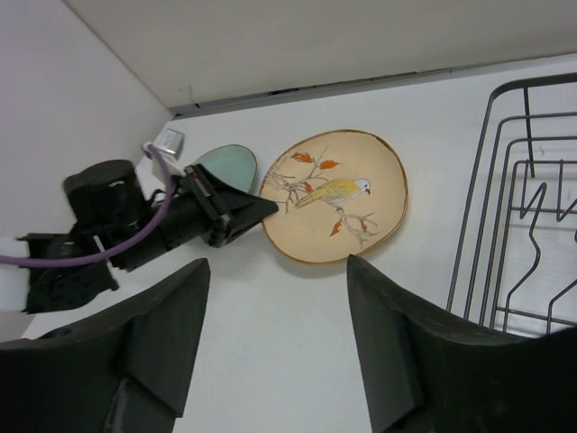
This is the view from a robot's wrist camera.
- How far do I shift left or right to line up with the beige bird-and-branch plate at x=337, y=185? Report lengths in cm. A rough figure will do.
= right 7
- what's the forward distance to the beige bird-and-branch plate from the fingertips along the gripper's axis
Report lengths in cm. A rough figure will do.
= 27
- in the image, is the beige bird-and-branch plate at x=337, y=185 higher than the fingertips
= yes
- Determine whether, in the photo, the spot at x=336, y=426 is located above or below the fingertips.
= below
